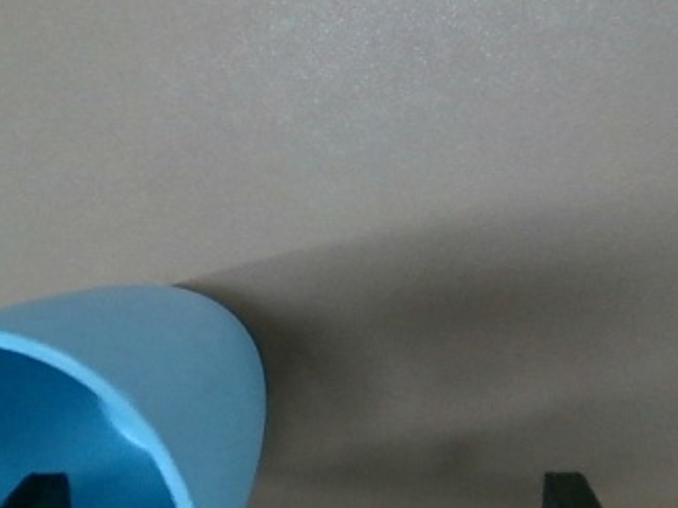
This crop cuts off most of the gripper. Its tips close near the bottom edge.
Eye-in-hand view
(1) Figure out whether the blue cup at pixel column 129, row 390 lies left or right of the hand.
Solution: left
